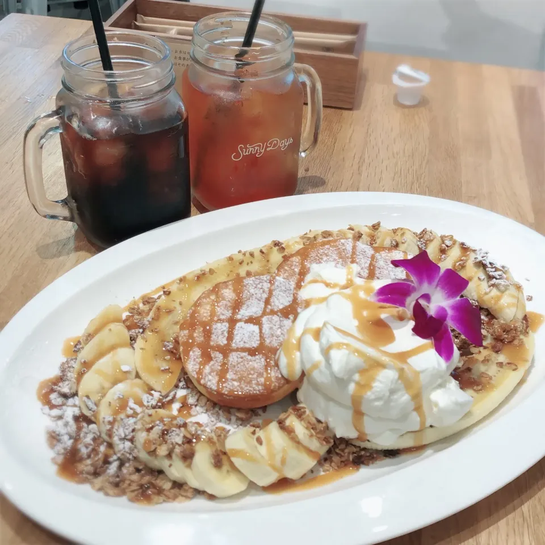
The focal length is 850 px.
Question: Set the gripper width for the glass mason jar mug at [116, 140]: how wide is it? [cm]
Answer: 10.2 cm

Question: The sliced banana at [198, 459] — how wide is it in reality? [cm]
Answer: 3.1 cm

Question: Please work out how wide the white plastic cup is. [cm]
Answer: 3.2 cm

